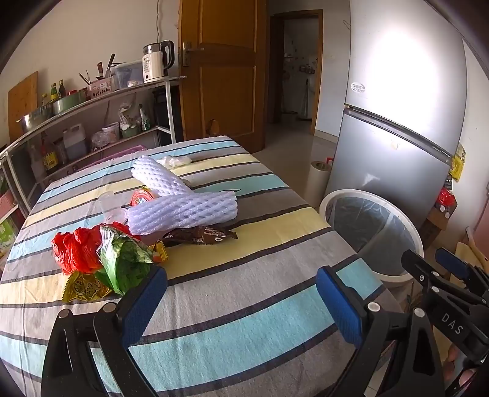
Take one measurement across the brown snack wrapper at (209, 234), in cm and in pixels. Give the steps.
Real size ≈ 7.9 cm
Opposite edges: (163, 236), (236, 234)
Apparent size = sqrt((236 - 163)^2 + (236 - 234)^2) = 73 px
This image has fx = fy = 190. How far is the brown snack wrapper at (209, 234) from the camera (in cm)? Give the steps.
Depth = focal length * real size / apparent size = 190 * 7.9 / 73 = 20.6 cm
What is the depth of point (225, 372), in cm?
10.2
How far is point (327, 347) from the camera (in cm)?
11.2
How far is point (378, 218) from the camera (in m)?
0.362
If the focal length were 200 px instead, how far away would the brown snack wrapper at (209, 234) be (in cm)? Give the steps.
Depth = focal length * real size / apparent size = 200 * 7.9 / 73 = 21.6 cm
